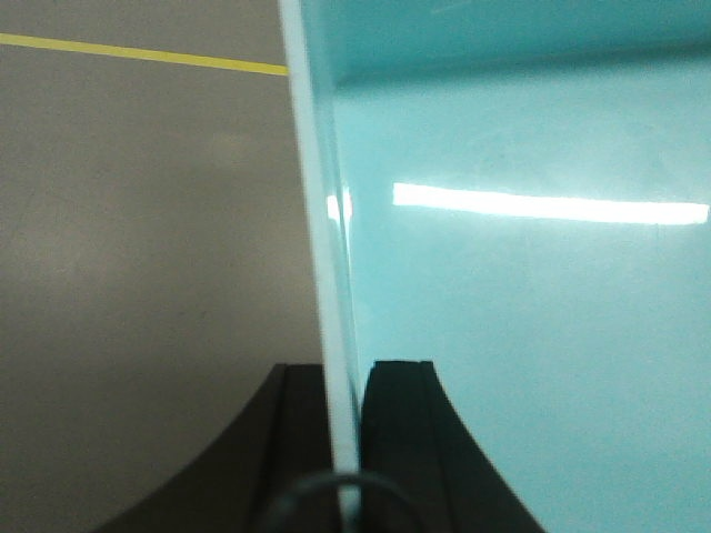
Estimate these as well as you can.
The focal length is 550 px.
Which one's further back, the spot at column 329, row 93 or the spot at column 277, row 370? Tell me briefly.
The farther one is the spot at column 329, row 93.
In terms of distance to the camera, which is greater: the spot at column 361, row 238 or the spot at column 306, row 446? Tell me briefly.
The spot at column 361, row 238 is the farther one.
The spot at column 396, row 308 — depth in inches? Tell me briefly.
Its depth is about 7.8in.
Which is nearer in depth, the spot at column 429, row 400 or the spot at column 333, row 194? Tell me briefly.
That's the spot at column 429, row 400.
